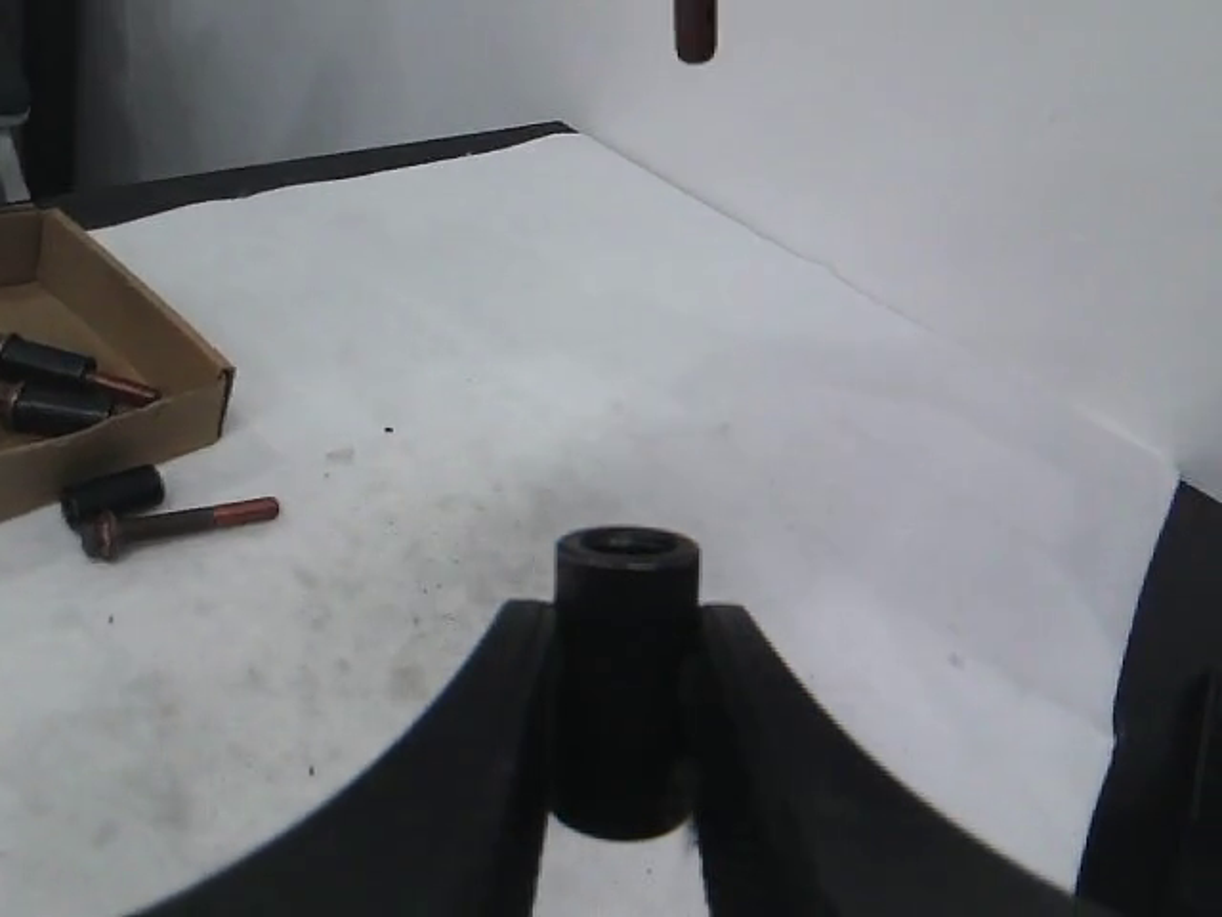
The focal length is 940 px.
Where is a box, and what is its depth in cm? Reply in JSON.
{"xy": [182, 354], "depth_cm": 43.0}
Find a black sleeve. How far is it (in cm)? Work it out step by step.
Position in the image: (627, 707)
Edges: (627, 526), (627, 839)
Apparent span = 839 - 526 = 313 px
Actual span ≈ 3.7 cm
Distance = focal length × actual span / apparent span = 940 × 3.7 / 313 = 11.1 cm
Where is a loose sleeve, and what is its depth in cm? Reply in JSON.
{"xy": [111, 493], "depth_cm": 37.7}
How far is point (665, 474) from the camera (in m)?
0.52
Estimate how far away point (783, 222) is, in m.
0.82
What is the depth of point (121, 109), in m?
1.34
